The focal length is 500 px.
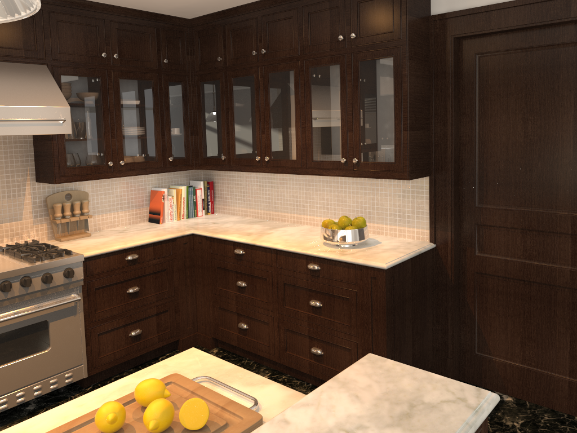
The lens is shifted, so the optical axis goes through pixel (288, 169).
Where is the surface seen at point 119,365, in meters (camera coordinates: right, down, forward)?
(-1.18, 1.37, 3.47)

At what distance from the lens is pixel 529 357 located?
2.95 meters

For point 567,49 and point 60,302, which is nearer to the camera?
point 567,49

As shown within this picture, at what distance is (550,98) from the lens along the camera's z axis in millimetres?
2768

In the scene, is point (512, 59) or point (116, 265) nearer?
point (512, 59)

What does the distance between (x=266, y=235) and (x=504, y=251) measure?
1.56m

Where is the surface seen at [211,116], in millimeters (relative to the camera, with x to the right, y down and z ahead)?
(-634, -429, 4074)

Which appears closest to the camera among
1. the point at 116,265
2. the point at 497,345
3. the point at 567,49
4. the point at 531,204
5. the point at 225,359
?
the point at 567,49

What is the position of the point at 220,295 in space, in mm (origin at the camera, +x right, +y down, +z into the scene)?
(-505, 934, 3699)

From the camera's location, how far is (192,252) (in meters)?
3.84

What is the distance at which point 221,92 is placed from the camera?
3.96 m

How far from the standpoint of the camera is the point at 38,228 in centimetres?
356

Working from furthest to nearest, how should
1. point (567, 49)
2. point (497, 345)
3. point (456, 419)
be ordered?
1. point (497, 345)
2. point (567, 49)
3. point (456, 419)

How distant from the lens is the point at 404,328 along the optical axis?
116 inches

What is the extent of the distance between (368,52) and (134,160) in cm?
193

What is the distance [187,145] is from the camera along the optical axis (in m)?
4.16

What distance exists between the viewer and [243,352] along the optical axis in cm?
366

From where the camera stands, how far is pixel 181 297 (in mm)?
3772

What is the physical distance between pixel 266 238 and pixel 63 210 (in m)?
1.49

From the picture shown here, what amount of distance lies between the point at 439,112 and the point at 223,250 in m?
1.78

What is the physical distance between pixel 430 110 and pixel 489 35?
54 cm

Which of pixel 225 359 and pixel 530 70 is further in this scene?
pixel 225 359

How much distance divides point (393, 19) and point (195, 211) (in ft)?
7.88
